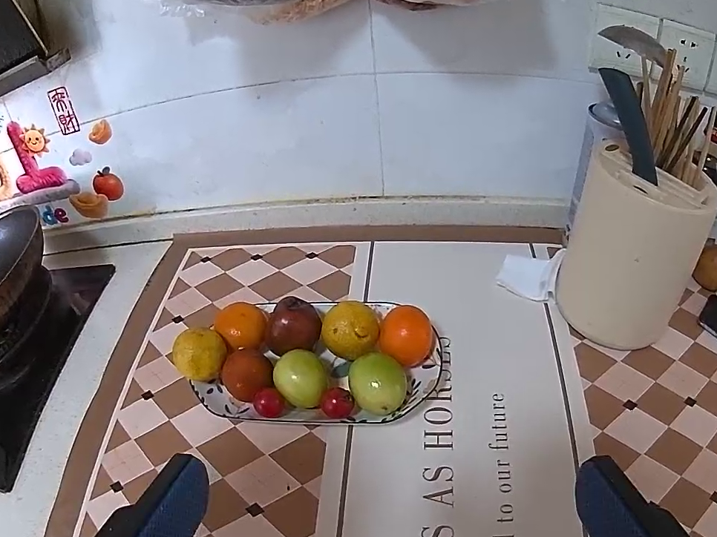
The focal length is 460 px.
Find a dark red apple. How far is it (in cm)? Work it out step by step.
Position in the image: (292, 324)
Endpoints: (268, 323), (320, 331)
Size in the image = sqrt((320 - 268)^2 + (331 - 323)^2) = 53 px
Real size: about 5.6 cm
Depth = focal length * real size / size in the image = 460 * 5.6 / 53 = 48.6 cm
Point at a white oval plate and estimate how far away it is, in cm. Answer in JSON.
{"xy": [216, 400], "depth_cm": 46.2}
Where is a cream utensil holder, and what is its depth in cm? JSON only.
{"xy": [634, 263], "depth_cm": 41.0}
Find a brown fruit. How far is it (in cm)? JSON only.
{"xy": [712, 268], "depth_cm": 52.8}
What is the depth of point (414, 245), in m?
0.636
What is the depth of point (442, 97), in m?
0.518
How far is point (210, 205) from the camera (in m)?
0.658
